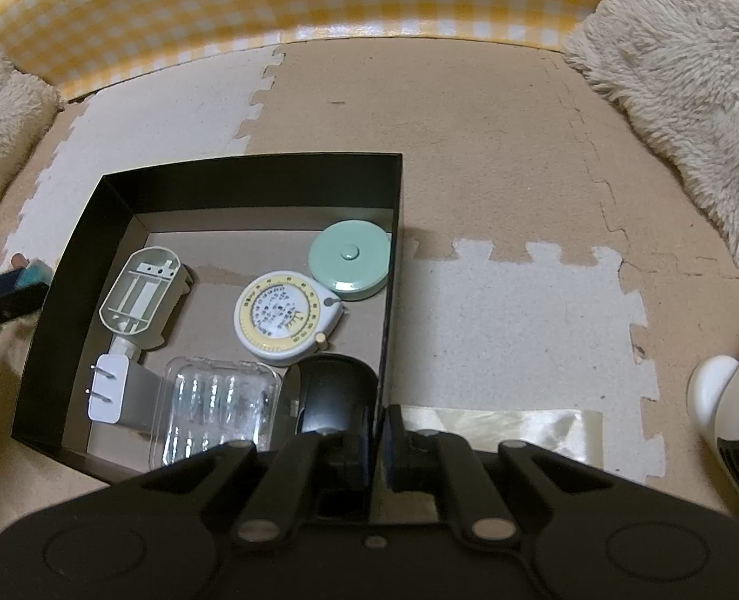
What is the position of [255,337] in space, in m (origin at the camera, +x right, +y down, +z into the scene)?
(-0.060, 0.019, 0.206)

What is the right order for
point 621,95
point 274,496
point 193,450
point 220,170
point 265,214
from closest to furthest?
1. point 274,496
2. point 193,450
3. point 220,170
4. point 265,214
5. point 621,95

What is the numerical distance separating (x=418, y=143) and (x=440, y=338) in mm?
157

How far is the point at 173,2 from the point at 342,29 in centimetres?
19.8

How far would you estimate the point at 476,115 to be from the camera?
0.990 ft

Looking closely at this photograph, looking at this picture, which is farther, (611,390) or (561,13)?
(561,13)

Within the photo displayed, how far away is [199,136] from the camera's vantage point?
0.323m

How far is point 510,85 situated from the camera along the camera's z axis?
32.1 cm

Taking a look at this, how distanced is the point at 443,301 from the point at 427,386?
0.168 feet

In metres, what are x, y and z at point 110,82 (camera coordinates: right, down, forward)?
(-0.360, -0.305, 0.411)

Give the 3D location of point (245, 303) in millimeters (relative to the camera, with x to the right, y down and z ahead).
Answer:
(-69, 1, 215)

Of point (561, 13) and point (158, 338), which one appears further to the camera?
point (561, 13)

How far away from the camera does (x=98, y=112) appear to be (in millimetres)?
386

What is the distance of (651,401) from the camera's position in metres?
0.189

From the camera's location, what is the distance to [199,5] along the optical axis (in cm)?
32.5

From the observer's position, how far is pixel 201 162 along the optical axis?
0.679 ft

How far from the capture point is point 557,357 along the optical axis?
208mm

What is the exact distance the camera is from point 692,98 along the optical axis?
20.3 cm

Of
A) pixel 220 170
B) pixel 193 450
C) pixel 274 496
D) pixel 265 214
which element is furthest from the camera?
pixel 265 214

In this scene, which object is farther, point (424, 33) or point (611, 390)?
point (424, 33)

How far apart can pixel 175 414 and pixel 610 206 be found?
0.317m

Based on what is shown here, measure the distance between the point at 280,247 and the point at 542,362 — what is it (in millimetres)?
174

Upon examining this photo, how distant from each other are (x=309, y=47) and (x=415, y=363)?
1.189 feet
